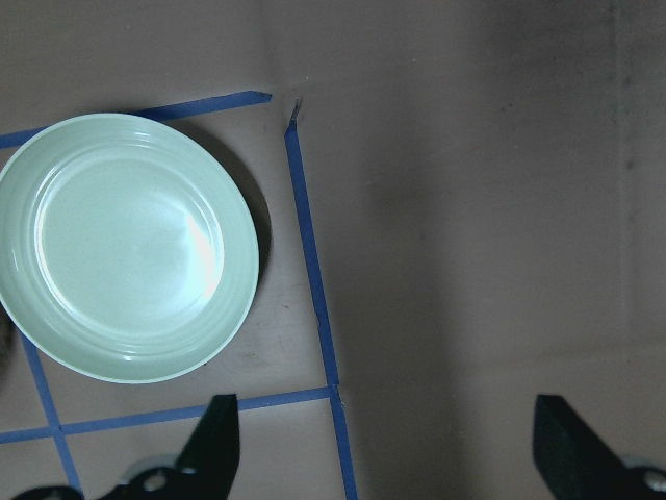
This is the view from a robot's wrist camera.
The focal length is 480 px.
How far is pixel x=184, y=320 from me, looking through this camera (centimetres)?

37.6 centimetres

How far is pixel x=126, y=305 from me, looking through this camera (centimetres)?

37.5 centimetres

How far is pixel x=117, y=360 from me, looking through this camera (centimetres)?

37.5 centimetres

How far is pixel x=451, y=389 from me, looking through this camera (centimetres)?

39.3 centimetres

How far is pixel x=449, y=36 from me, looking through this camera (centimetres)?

33.9 centimetres

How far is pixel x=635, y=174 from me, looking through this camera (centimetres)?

35.8 centimetres

